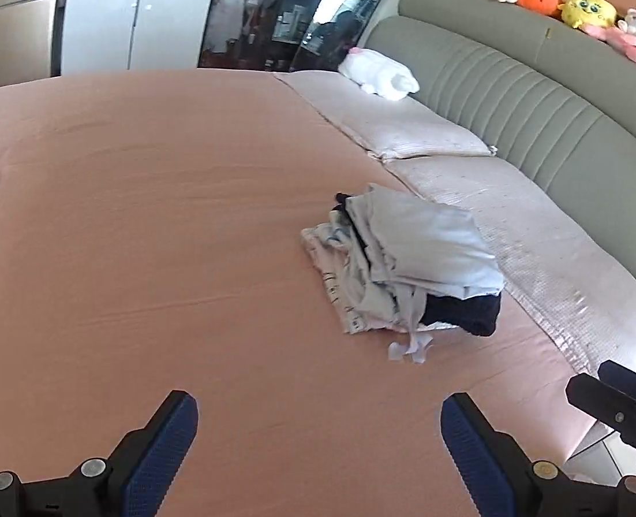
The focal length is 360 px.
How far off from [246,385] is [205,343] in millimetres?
53

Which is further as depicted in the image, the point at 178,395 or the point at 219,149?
the point at 219,149

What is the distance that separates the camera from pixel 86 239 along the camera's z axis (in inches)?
13.68

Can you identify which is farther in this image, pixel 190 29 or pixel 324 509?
pixel 190 29

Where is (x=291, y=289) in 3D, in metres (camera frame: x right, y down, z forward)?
(-0.029, 0.033, 0.380)

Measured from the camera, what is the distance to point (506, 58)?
2.835 feet

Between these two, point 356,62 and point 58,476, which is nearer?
point 58,476

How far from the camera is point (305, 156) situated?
64.5cm

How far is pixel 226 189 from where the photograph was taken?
0.49 m

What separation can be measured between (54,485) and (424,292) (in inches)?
13.83

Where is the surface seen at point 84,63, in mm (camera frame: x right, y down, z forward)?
(-1181, -1042, 1338)

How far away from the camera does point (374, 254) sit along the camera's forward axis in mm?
383

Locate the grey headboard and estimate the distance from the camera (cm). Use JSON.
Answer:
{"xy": [583, 128], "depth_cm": 69.3}

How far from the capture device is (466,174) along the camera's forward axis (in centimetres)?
73.1

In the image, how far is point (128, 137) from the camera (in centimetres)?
54.4

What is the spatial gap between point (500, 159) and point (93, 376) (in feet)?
3.18

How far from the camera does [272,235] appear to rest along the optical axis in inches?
17.36

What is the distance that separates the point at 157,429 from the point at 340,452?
21.6cm
